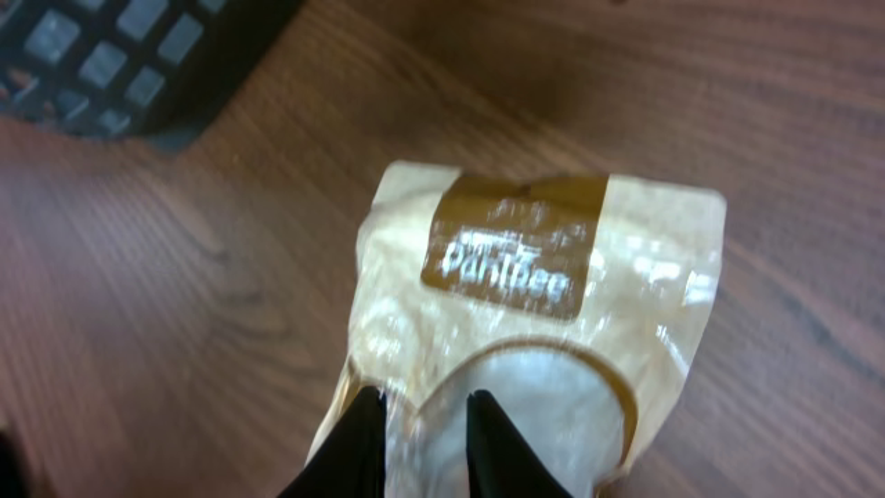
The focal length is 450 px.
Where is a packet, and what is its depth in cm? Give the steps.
Pixel: (535, 289)
Edge pixels: (353, 310), (687, 366)
Size in pixels = √((687 − 353)² + (366 − 310)²) = 339 px
Actual size ≈ 13.6 cm
Depth = focal length × actual size ÷ size in pixels = 450 × 13.6 ÷ 339 = 18.1 cm
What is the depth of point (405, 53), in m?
0.257
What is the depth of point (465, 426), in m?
0.176
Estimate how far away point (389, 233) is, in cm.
21.3
